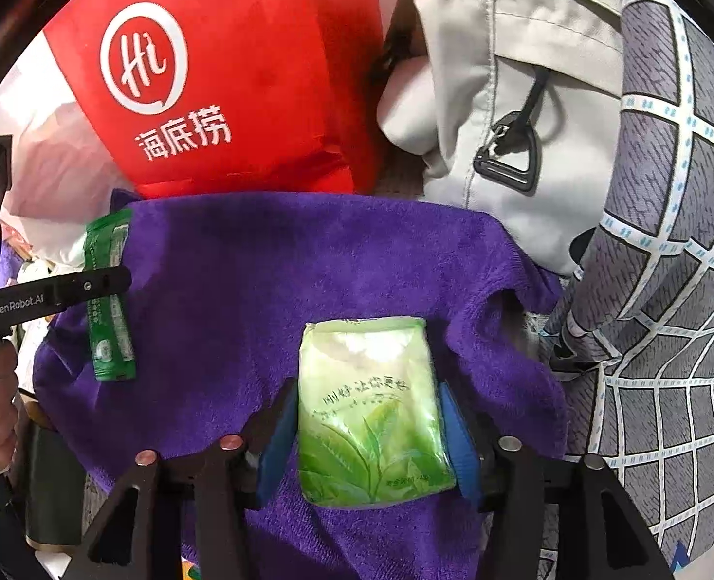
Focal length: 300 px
Q: Compared with the point at <564, 230>, is the point at <228, 239> farther from the camera?
A: yes
Q: Can you tell me which is farther away, the point at <603, 429> or the point at <544, 488>? Answer in a sentence.
A: Depth comparison of the point at <603, 429> and the point at <544, 488>: the farther is the point at <603, 429>.
Q: From this vantage point, how far off is the point at <265, 299>? Answer in a sentence.
A: The photo places the point at <265, 299> at a depth of 0.176 m.
Q: distance camera the point at <191, 409>
Answer in a sentence.
A: The distance between the lens and the point at <191, 409> is 0.146 m.
Q: Taking 0.08 m as the threshold, is the point at <221, 228> beyond it from the camera?
A: yes
Q: Now find how far the point at <265, 299> is from the point at <564, 230>. Answer in a sentence.
A: The point at <564, 230> and the point at <265, 299> are 0.173 m apart.
